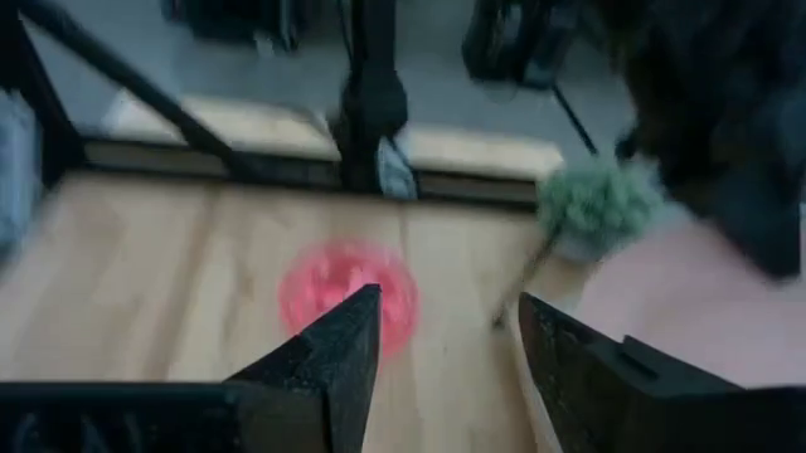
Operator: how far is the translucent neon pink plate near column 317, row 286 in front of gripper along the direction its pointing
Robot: Approximately 12.5 inches
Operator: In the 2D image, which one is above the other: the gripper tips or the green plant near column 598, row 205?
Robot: The green plant near column 598, row 205
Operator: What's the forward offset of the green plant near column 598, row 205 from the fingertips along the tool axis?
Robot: Approximately 14.3 inches
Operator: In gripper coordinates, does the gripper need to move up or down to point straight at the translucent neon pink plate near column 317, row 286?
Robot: Down
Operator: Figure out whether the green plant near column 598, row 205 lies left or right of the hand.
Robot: Right
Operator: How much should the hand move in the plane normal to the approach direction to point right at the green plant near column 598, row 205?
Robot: Right: 8.6 inches / down: 3.4 inches
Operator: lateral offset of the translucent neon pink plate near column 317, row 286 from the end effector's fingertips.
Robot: Left: 4.3 inches
